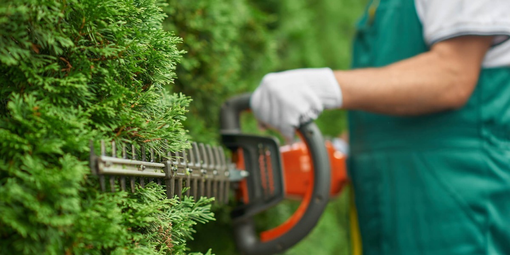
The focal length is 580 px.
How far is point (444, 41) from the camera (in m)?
0.946
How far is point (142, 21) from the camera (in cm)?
74.0
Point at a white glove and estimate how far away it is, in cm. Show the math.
Pixel: (295, 98)
Endpoints: (253, 111), (337, 84)
Span in pixels = √((337 - 253)² + (111 - 84)²) = 88 px
Real span ≈ 15.0 cm
Depth = focal length · real span / span in pixels = 580 · 15.0 / 88 = 98.9 cm
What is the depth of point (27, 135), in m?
0.635
